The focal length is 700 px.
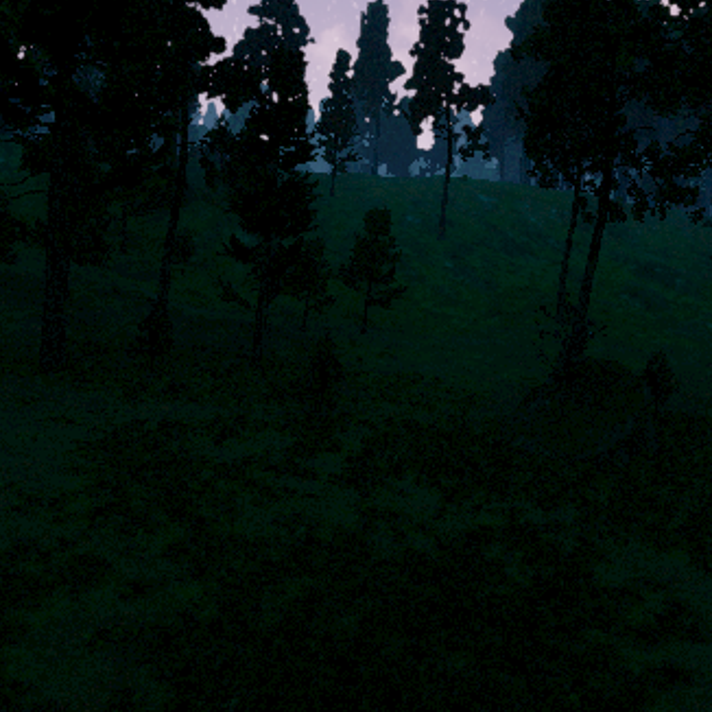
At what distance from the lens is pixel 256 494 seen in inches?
890

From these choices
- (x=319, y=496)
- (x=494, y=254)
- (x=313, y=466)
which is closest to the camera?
(x=319, y=496)

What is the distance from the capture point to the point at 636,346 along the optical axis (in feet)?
165

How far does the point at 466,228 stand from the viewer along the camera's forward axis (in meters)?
76.7

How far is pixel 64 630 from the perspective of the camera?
1551cm

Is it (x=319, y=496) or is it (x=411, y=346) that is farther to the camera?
(x=411, y=346)

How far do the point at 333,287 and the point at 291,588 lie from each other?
142 feet

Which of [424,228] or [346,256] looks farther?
[424,228]

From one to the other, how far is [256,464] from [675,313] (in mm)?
47364

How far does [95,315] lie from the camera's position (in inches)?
1649

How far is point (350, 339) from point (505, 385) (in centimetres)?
1054

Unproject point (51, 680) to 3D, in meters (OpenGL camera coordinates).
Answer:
(-5.37, -5.73, -14.07)

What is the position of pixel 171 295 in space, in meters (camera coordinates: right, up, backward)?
(-12.83, 4.52, -51.19)

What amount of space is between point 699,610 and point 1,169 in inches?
2784

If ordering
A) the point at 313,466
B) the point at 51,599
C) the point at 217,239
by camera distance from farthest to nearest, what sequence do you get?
the point at 217,239, the point at 313,466, the point at 51,599

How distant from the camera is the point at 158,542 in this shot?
1938cm

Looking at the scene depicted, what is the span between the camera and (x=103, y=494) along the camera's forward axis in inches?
862

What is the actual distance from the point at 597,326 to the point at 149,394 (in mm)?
36364

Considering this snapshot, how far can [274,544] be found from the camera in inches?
767

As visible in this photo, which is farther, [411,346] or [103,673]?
[411,346]

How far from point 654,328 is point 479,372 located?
814 inches

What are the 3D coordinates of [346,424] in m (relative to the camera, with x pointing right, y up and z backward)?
(-0.30, -2.89, -31.64)

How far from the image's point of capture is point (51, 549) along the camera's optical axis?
18614 mm
